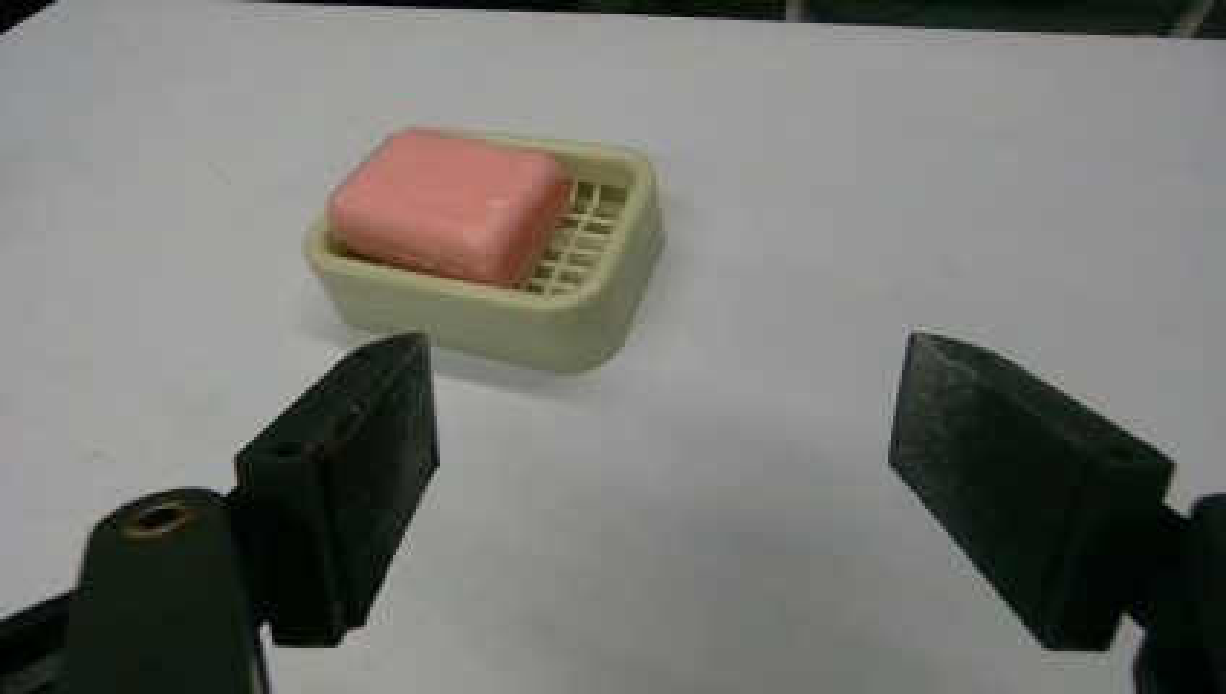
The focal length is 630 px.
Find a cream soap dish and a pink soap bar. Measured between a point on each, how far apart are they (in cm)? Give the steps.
Cream soap dish: pixel (614, 296), depth ≈ 20.9 cm
Pink soap bar: pixel (449, 203), depth ≈ 21.3 cm
Offset across the image ≈ 6.4 cm
Depth offset = 21.3 - 20.9 = 0.4 cm
Straight-line distance = sqrt(offset across the image^2 + depth offset^2) = sqrt(6.4^2 + 0.4^2) = 6.4 cm
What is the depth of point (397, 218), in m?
0.215
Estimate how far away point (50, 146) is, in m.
0.364
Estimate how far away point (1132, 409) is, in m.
0.187
